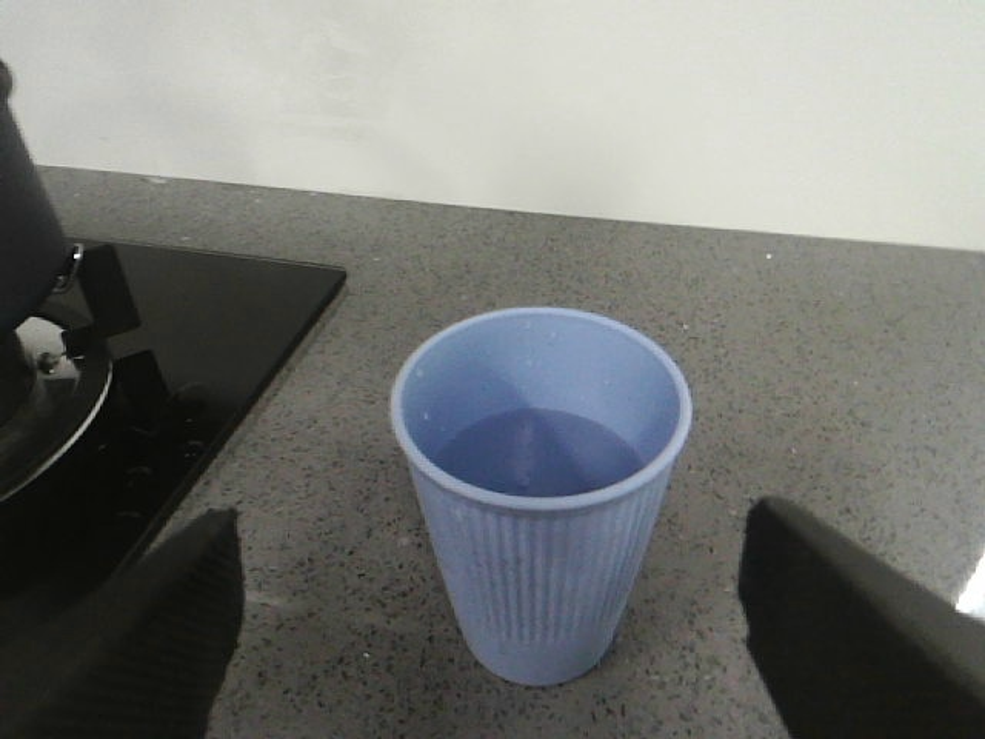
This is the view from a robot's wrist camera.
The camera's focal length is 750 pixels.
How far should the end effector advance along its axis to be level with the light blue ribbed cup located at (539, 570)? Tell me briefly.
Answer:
It's 6.4 cm.
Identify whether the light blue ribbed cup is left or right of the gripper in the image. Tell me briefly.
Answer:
That's right.
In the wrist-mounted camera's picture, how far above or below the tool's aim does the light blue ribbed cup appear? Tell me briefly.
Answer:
Offset is 5.0 cm down.
